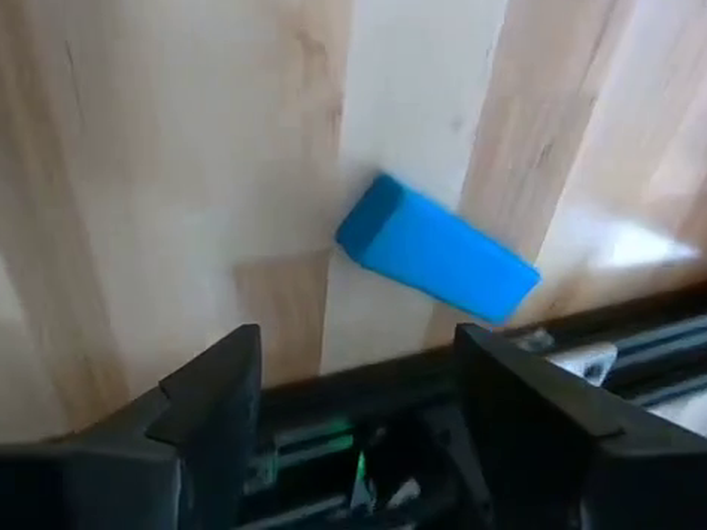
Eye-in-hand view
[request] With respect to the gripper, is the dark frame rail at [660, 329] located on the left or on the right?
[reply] right
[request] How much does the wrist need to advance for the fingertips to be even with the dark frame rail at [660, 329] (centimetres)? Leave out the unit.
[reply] 9.3
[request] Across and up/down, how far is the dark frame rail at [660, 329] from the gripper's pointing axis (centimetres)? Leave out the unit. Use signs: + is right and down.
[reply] [14.5, 4.5]
